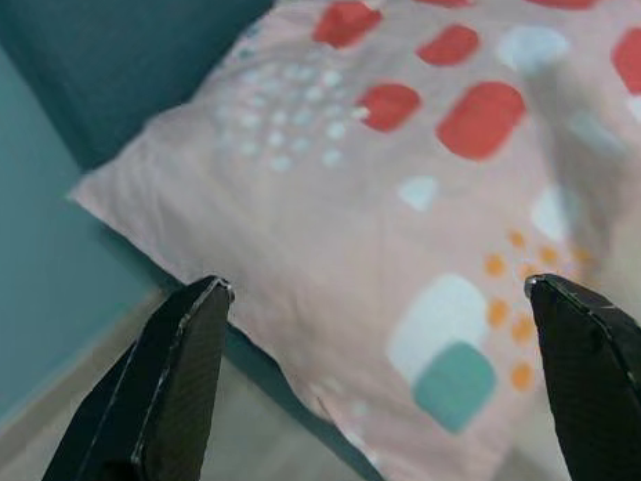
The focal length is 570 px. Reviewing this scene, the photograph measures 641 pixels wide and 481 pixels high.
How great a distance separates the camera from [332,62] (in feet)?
1.488

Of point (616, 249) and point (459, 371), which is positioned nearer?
point (459, 371)

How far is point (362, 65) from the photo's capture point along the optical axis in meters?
0.443

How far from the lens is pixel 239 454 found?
32.51 inches

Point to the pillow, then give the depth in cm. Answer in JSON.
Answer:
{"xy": [446, 169], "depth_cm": 36.9}

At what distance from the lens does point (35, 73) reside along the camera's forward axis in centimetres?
47.9

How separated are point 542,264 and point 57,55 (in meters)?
0.383

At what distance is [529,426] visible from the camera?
0.375m

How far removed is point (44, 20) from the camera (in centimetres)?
41.8

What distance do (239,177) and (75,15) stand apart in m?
0.178

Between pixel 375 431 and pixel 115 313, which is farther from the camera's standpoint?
pixel 115 313

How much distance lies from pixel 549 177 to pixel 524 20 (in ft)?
0.496

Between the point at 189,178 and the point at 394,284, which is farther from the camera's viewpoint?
the point at 189,178

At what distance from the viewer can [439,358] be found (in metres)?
0.332

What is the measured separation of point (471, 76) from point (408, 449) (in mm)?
261

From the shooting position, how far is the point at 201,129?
442 mm

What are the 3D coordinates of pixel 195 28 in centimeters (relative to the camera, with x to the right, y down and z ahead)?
(-11.1, -19.0, 51.4)

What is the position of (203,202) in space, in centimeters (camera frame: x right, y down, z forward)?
(-8.2, -2.7, 41.0)
